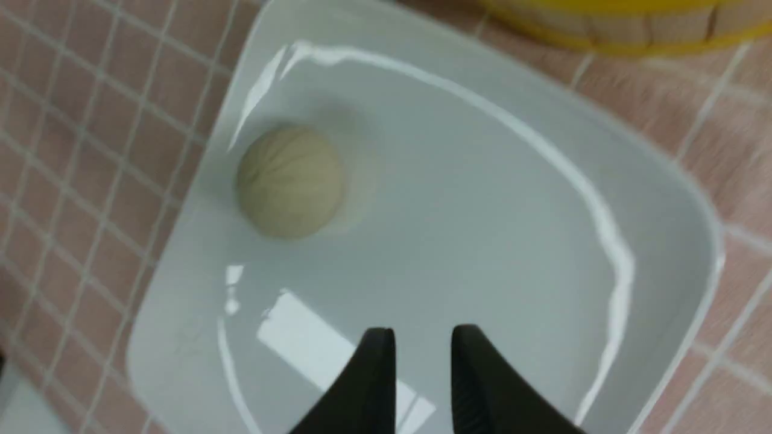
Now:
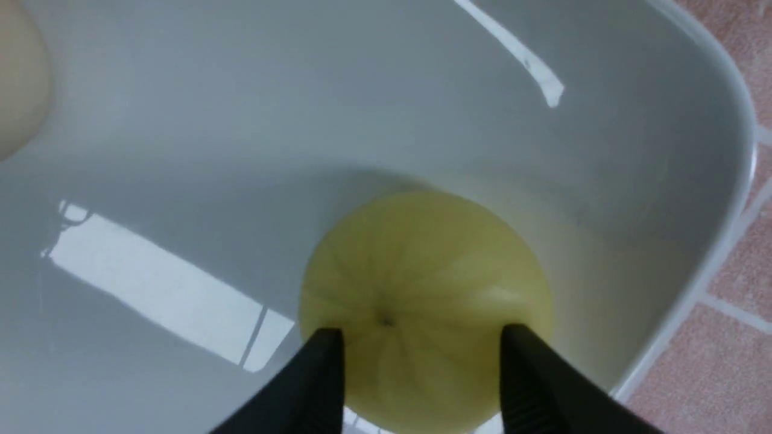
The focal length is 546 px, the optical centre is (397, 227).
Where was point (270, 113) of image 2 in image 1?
[449, 221]
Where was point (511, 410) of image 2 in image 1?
on the gripper
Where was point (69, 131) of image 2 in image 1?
[342, 225]
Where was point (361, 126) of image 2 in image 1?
[499, 232]
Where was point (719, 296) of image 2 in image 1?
[733, 360]
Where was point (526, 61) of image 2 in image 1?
[595, 202]
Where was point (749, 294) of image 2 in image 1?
[758, 358]
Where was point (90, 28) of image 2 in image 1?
[362, 173]
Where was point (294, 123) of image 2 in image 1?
[461, 228]
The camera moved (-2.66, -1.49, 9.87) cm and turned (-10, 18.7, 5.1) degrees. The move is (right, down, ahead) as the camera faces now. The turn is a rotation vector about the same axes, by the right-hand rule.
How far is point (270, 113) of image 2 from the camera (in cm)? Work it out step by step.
Same point in image 1: (449, 221)
Lens distortion: small
Corrected for the turn = (449, 221) rotated by (10, -18.7, -5.1) degrees = (262, 126)
Parallax in y = 126 − 113 = 13 px
Pixels from centre = 126 − 227 = -101 px
Depth = (focal length × move down − pixels from centre × move ahead) ÷ parallax = (546 × (-1.49) − (-101) × 9.87) ÷ 13 = (-813.54 − (-996.87)) ÷ 13 = 183.33 ÷ 13 = 14.1 cm
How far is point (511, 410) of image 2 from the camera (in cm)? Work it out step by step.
Same point in image 1: it moves with the camera, so can't triangulate
Estimated depth ≈ 10.7 cm
